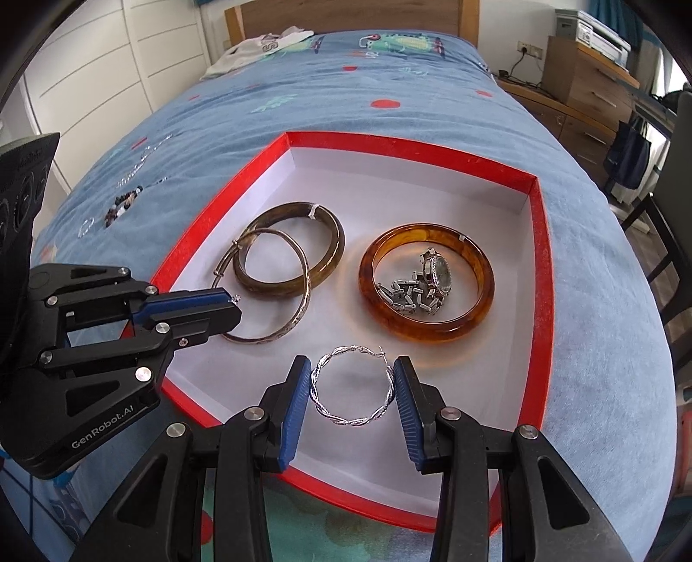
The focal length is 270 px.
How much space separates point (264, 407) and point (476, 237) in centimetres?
15.6

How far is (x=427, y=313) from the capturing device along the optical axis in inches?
5.17

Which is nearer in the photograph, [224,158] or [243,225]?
[243,225]

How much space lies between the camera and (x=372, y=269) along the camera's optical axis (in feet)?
0.47

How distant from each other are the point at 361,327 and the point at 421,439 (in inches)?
2.90

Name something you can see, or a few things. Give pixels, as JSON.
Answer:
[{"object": "small ring", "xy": [87, 226]}, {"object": "beaded bracelet", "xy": [123, 205]}, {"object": "dark olive bangle", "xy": [335, 242]}, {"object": "twisted silver hoop earring", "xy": [353, 419]}, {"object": "amber bangle", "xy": [433, 333]}, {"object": "thin metal bangle", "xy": [305, 281]}]

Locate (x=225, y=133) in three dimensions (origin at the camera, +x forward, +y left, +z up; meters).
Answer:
(0.299, 0.181, 0.231)

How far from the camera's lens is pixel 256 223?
0.575 ft

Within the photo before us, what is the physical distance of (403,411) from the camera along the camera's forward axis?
0.10 metres

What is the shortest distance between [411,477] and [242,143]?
0.35 m

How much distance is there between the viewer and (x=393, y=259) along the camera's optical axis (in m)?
0.15

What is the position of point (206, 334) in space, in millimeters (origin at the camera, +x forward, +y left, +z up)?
(111, 68, -19)

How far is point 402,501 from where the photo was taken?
89 millimetres

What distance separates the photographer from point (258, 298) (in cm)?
15.2

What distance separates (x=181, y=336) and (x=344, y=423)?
0.08 meters

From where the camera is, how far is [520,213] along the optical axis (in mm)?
158

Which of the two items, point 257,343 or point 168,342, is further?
point 257,343
